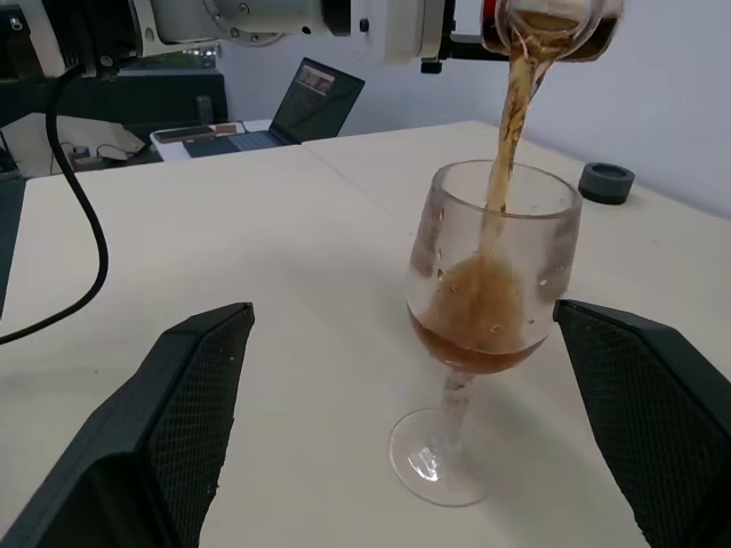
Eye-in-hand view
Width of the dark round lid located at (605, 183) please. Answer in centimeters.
That'd be about 6.1 centimeters.
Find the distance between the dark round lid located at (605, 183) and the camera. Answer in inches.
Maybe 22.8 inches.
